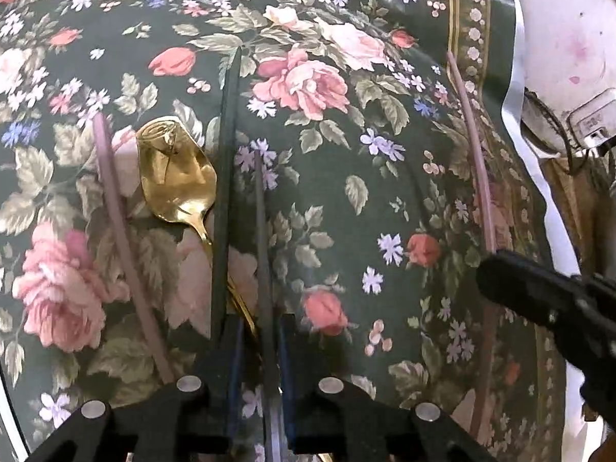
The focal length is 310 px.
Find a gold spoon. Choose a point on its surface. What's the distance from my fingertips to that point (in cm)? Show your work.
Where the fingertips would meet: pixel (263, 327), depth ≈ 13.1 cm
Gold spoon: pixel (179, 180), depth ≈ 13.1 cm
Forward = object depth - fingertip depth = 13.1 - 13.1 = 0.0 cm
Right of the fingertips ≈ -3.6 cm
Down from the fingertips ≈ -6.3 cm
Total distance = √(forward² + right² + down²) = √(0.0² + (-3.6)² + (-6.3)²) = 7.3 cm
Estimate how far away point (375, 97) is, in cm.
17.6
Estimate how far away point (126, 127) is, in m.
0.14
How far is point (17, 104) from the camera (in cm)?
12.9
